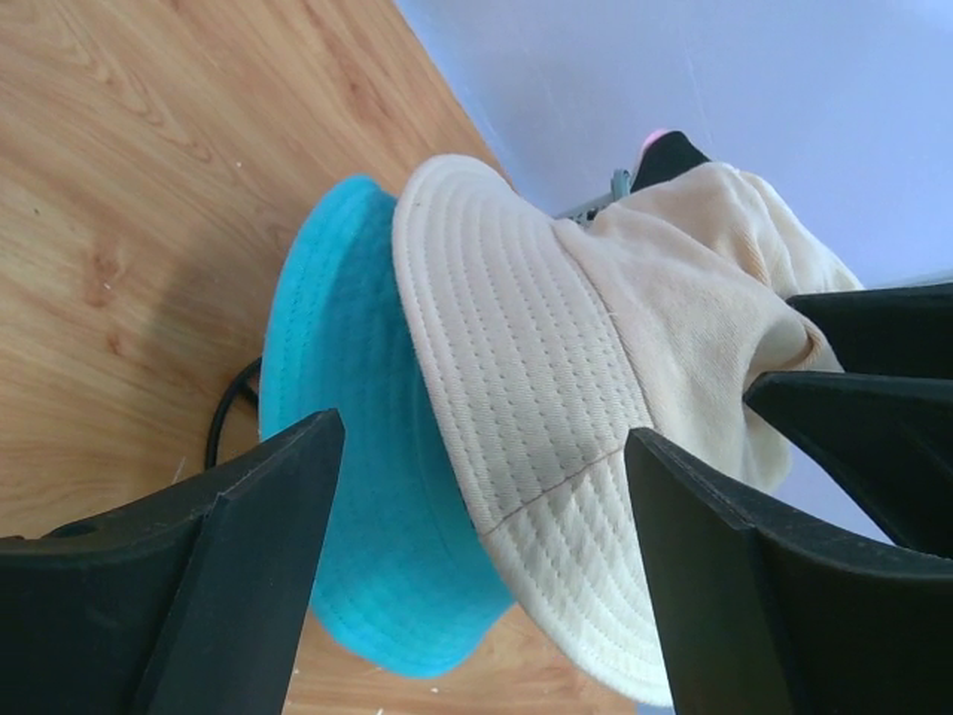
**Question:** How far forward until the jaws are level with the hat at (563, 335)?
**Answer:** Around 3.4cm to go.

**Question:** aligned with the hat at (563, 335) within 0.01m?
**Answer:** no

